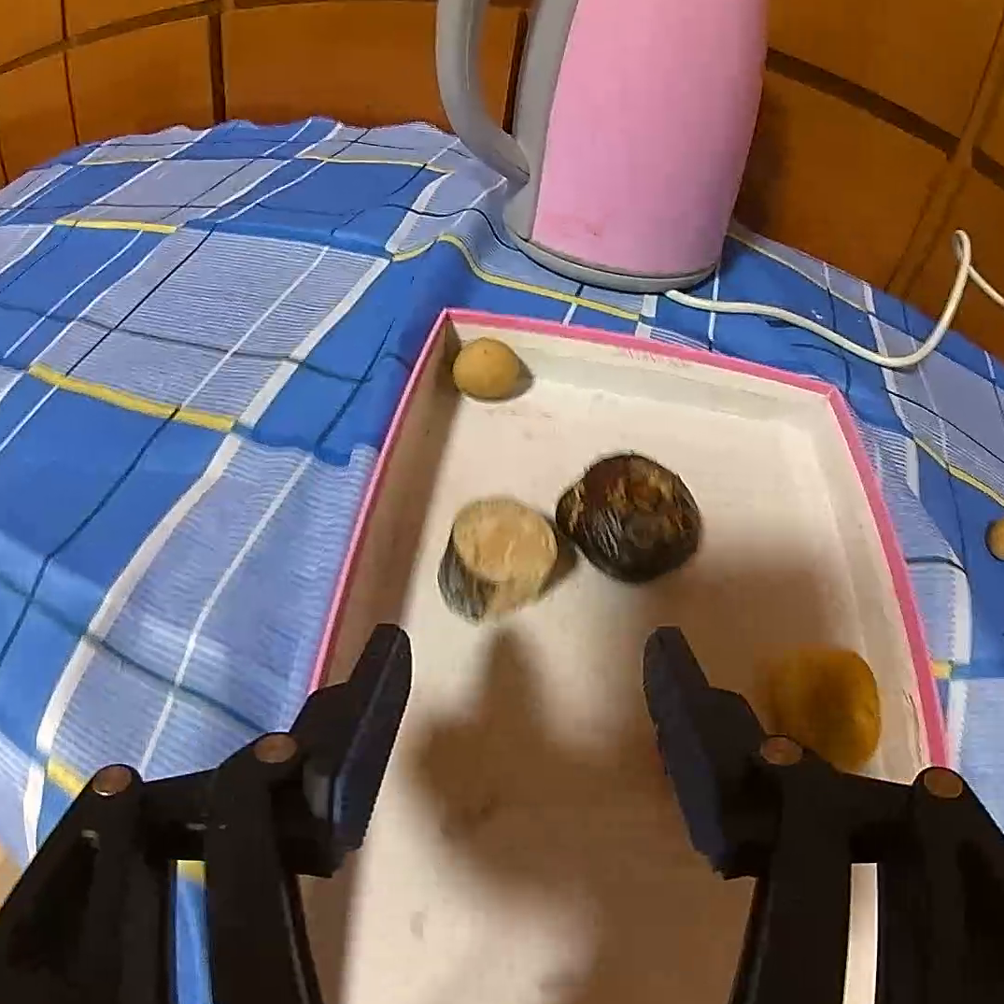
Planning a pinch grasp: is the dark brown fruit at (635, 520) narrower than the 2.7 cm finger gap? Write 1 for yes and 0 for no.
0
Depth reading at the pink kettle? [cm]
I'd estimate 22.7 cm.
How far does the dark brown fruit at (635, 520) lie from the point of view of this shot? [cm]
I'd say 18.6 cm.
